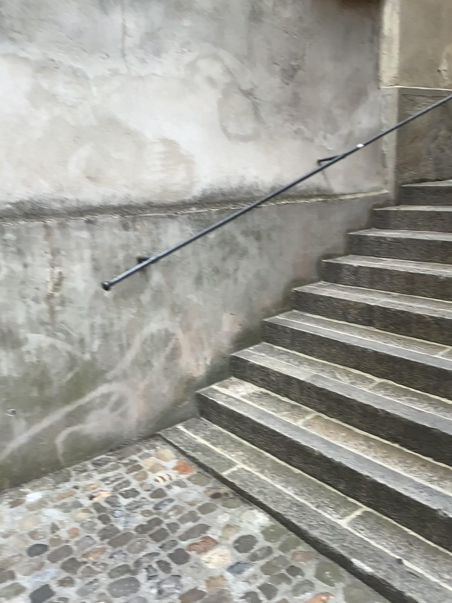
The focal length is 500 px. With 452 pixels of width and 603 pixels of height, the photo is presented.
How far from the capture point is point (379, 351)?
9.09ft

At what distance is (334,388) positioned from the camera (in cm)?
264

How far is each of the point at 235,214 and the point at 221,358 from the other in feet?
3.09

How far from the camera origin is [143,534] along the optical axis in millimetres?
2127

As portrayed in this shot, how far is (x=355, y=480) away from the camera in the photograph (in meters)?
2.20

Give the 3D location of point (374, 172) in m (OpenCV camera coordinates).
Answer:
(1.22, -1.01, 4.12)

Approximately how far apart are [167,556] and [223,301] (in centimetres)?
163

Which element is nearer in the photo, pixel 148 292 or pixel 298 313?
pixel 148 292

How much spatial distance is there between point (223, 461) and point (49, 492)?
0.86m

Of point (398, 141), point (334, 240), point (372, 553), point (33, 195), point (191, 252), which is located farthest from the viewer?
point (398, 141)

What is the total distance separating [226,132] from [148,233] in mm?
906

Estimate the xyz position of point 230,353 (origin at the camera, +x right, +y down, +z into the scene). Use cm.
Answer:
(4, 38, 329)

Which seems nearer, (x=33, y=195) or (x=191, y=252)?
(x=33, y=195)

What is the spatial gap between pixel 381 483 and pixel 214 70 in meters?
2.55

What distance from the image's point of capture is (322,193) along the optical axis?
12.4 feet

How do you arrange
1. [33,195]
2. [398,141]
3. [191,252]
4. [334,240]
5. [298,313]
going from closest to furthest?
[33,195] < [191,252] < [298,313] < [334,240] < [398,141]

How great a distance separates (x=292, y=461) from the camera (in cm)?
248

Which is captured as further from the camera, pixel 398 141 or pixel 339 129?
pixel 398 141

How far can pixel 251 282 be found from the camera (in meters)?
3.41

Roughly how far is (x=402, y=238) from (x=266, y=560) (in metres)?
2.41

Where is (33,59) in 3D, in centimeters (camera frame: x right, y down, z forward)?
(-95, -116, 247)

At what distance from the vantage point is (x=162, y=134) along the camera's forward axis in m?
2.97

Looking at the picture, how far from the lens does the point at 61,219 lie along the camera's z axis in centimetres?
258
